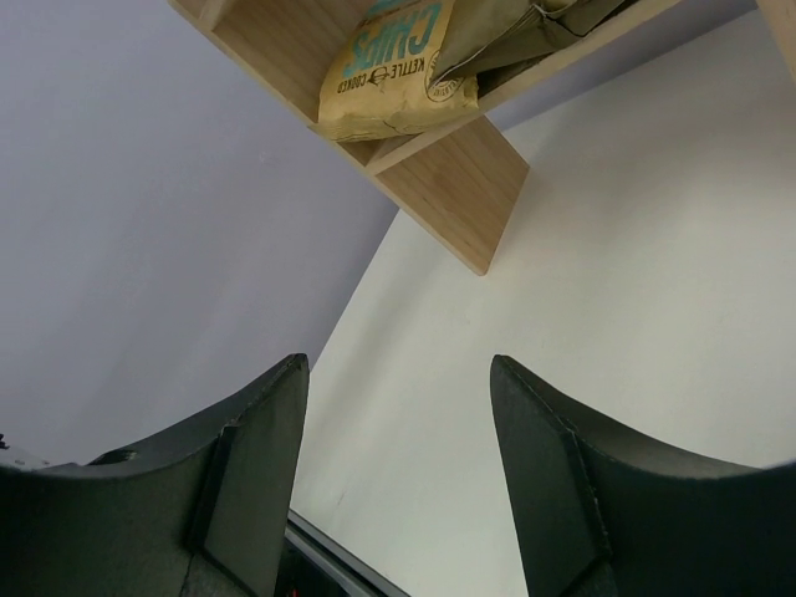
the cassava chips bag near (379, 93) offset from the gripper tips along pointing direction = 0.342 metres
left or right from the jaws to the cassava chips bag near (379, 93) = Left
